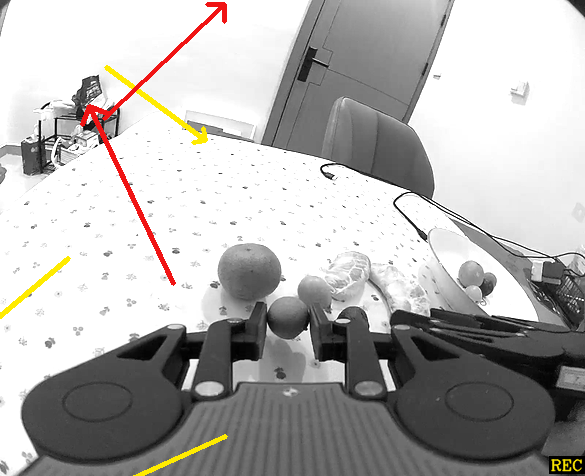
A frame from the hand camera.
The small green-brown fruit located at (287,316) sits 14.1 centimeters from the camera.
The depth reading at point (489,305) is 29.2 centimeters.
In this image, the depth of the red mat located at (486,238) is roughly 58.8 centimeters.
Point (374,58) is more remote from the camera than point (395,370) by 129.5 centimeters.
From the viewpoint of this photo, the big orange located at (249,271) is 17.4 centimeters away.
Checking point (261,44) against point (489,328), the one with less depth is point (489,328).
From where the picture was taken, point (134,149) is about 33.8 centimeters away.
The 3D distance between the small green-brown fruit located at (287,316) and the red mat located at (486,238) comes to 69.1 centimeters.
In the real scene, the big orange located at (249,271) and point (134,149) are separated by 30.6 centimeters, point to point.
